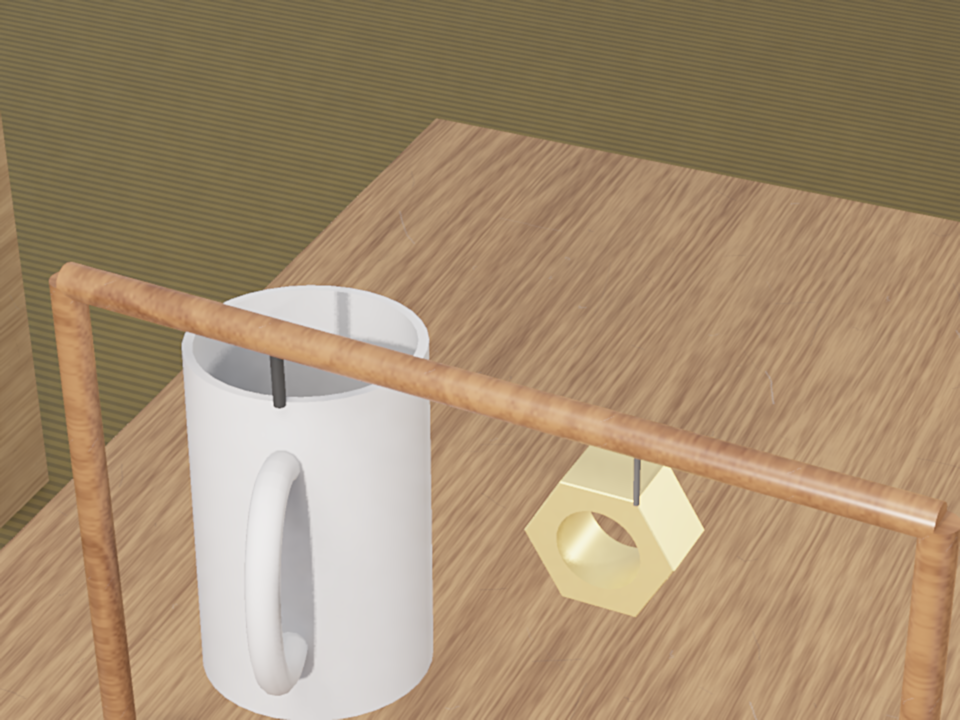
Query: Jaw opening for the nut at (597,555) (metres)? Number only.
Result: 0.038
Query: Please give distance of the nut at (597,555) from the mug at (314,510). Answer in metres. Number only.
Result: 0.086
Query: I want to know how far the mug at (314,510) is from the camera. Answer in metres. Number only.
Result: 0.725
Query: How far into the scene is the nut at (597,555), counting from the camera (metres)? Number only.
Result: 0.694
